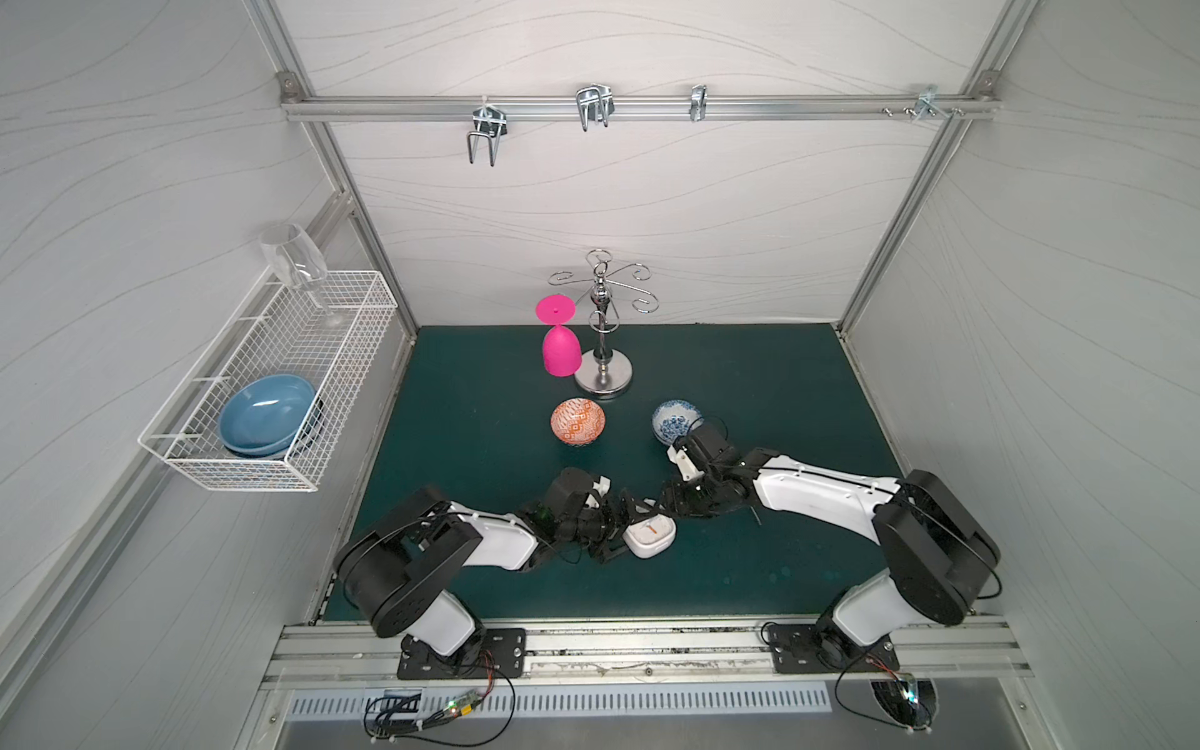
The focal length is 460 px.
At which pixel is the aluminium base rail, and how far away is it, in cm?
(556, 649), 76.1 cm
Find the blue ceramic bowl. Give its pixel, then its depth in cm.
(263, 416), 62.7 cm
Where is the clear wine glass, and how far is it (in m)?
(302, 267), 0.708 m
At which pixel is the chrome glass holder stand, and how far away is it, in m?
(604, 372), 1.114 m
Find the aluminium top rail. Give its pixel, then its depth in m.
(296, 105), 0.773 m
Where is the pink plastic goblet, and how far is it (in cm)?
(564, 352), 92.5 cm
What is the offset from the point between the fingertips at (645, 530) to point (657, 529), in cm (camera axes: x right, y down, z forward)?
2.2, 0.0, 0.6
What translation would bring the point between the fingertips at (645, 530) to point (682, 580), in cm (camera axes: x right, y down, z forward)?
6.6, 8.8, -1.2
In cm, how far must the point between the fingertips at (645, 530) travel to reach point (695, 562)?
11.3
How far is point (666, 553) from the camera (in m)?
0.845
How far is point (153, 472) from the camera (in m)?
0.529
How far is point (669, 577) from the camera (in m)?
0.831
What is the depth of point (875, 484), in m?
0.514
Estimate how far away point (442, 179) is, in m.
0.937
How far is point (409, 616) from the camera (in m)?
0.453
